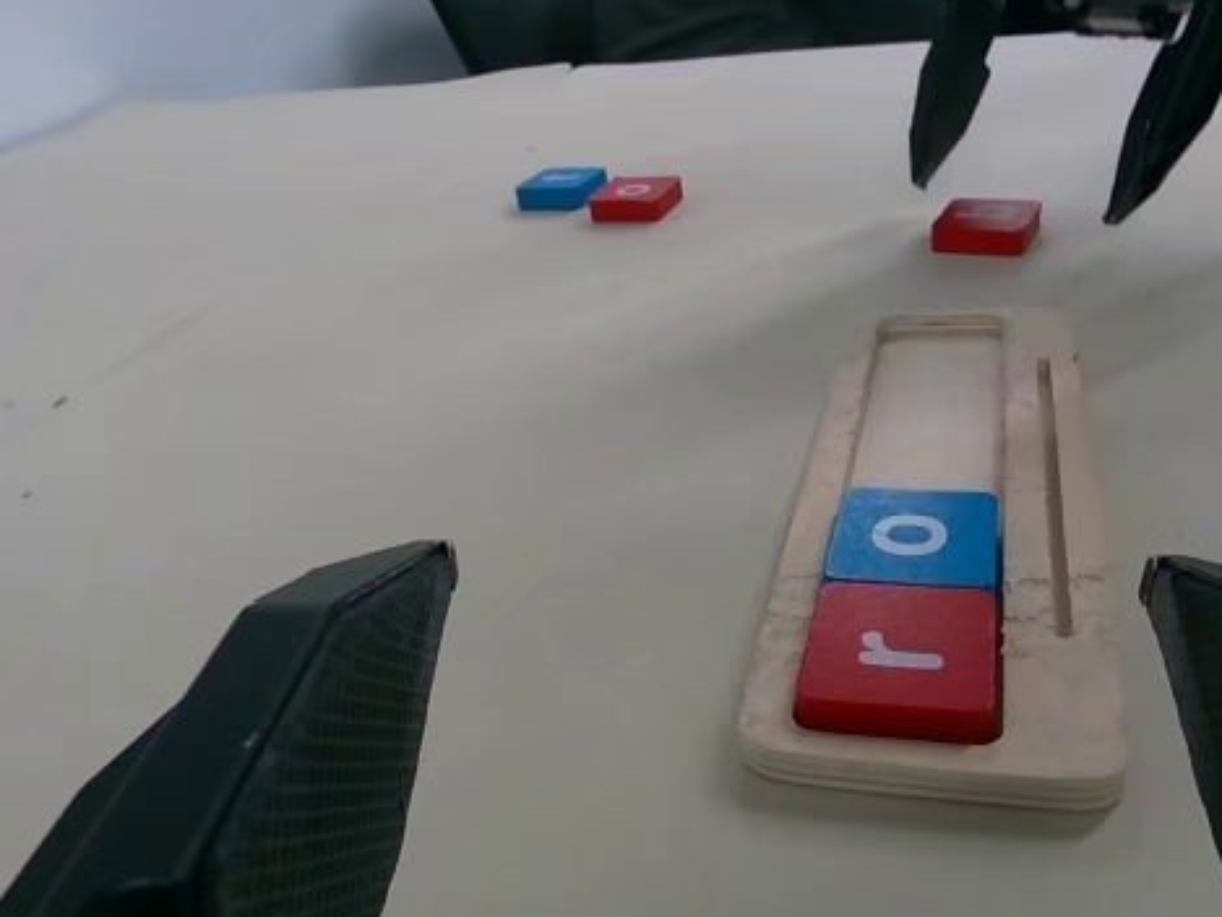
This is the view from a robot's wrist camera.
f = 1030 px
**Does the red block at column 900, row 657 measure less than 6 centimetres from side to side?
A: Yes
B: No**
A

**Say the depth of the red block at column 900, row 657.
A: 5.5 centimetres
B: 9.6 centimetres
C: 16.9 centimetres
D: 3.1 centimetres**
C

